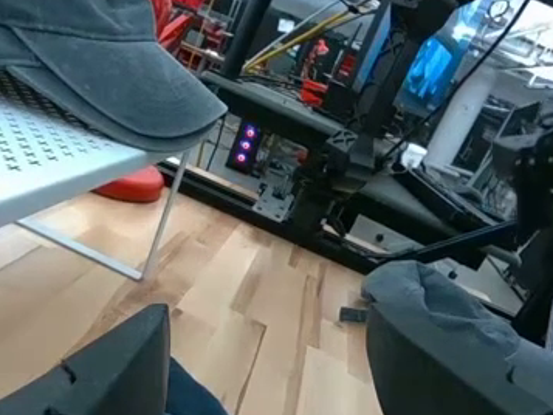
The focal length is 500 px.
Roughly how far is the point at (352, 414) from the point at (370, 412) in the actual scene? 2.4 cm.
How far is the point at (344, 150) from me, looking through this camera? 73.2 cm.
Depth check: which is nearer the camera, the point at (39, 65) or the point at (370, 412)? The point at (39, 65).
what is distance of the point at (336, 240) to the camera 89.0 cm.
